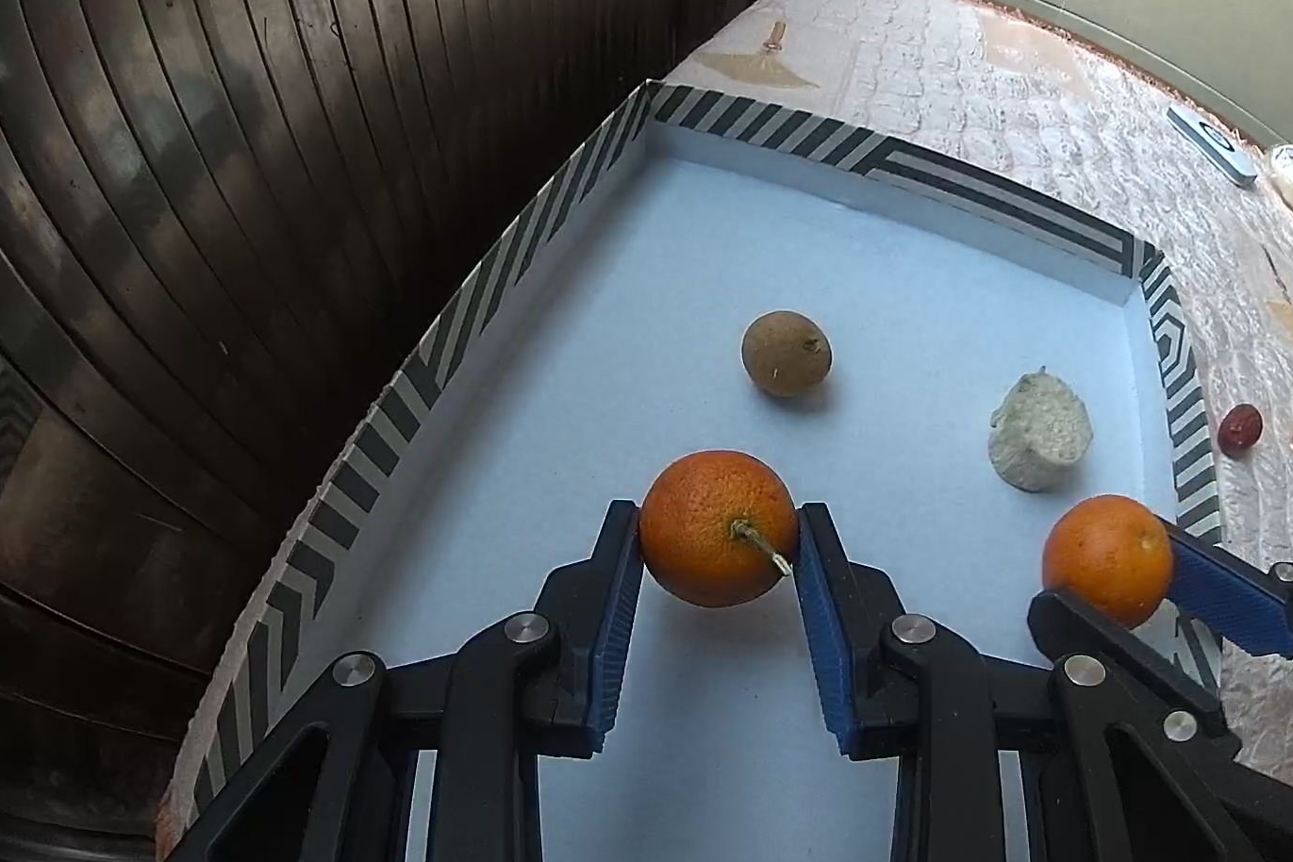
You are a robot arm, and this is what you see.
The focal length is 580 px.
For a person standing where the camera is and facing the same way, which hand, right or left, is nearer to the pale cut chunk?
right

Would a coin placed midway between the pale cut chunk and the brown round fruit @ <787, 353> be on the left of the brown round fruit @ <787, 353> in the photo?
no

